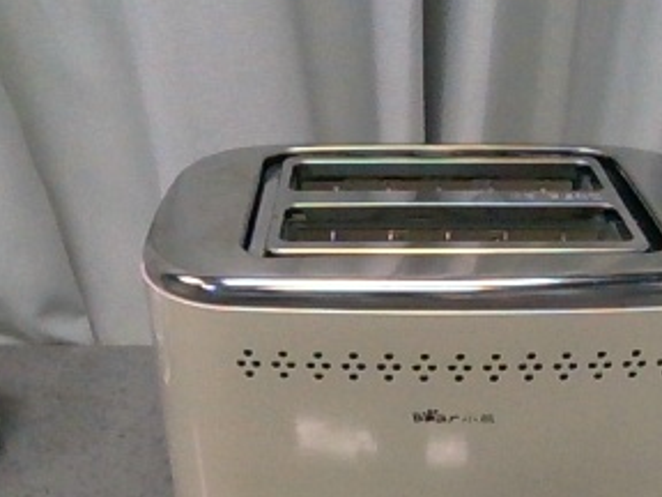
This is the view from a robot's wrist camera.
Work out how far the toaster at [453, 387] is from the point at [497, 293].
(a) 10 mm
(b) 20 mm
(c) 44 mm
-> (c)
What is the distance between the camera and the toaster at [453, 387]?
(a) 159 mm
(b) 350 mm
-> (b)
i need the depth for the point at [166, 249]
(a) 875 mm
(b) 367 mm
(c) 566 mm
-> (b)
